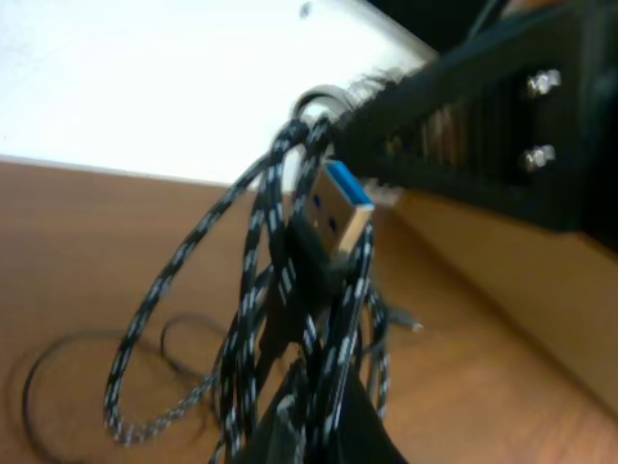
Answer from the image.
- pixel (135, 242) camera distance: 0.545m
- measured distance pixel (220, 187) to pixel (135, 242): 0.262m
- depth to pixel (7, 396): 0.328m
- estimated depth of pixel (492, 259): 1.002m
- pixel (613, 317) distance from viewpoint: 0.822m
